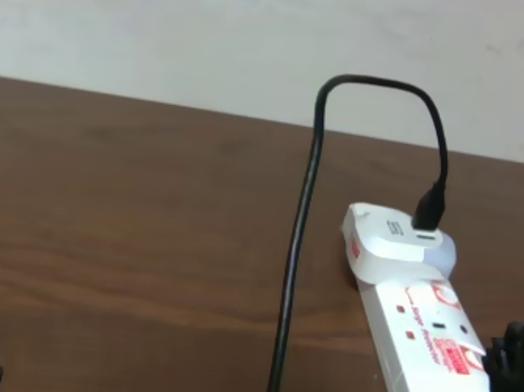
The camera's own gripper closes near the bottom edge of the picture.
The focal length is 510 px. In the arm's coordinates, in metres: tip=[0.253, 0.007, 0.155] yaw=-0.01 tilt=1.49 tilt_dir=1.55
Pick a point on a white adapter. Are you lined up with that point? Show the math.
White adapter: at (430, 352)
Where the gripper would land, going straight down: below the image
Error right in the image: about 0.133 m
Error up in the image: about 0.143 m
Image right, in the arm's axes = (cos(yaw), sin(yaw)) = (cos(-0.01), sin(-0.01)) = (1.000, -0.010)
Image up, in the arm's axes = (-sin(yaw), cos(yaw)) = (0.010, 1.000)
Move = error right * image right + error up * image up = 0.133 * (1.000, -0.010) + 0.143 * (0.010, 1.000) = (0.134, 0.142) m
New position = tip + move = (0.253, 0.007) + (0.134, 0.142) = (0.387, 0.149) m
Length of the move = sqrt(0.134^2 + 0.142^2) = 0.195 m
Lined up (within 0.02 m)? 0.195 >= 0.02, so no
